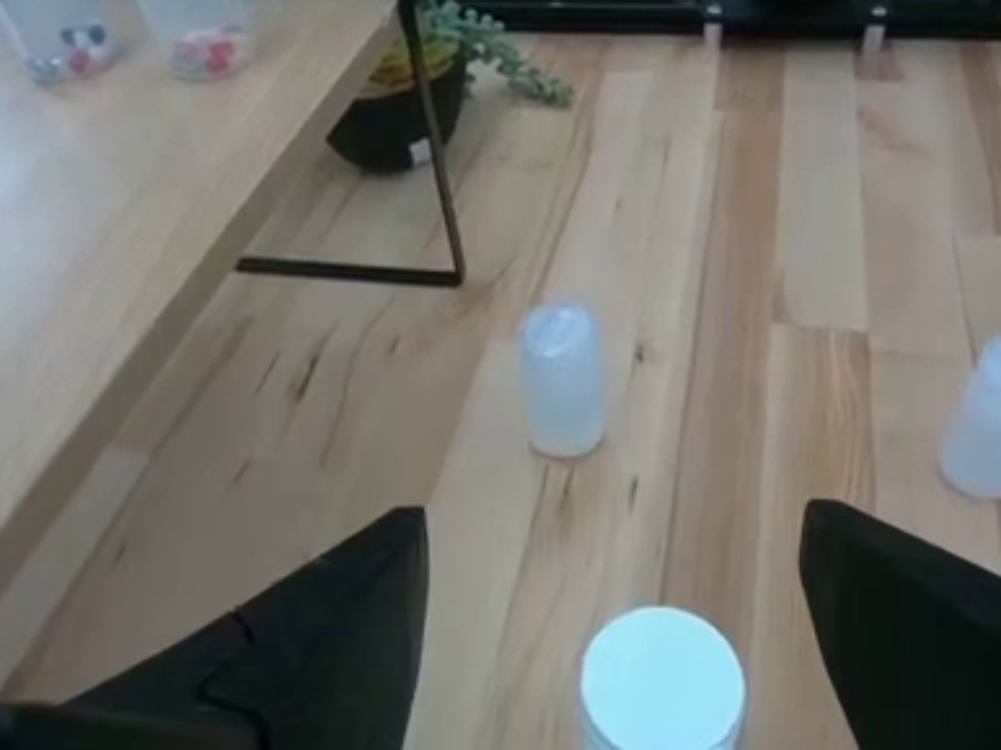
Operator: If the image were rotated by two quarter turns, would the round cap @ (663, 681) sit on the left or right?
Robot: Left
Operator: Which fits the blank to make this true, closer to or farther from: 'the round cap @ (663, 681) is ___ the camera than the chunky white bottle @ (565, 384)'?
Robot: Closer to
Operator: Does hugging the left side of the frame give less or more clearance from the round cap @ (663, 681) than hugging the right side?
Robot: More
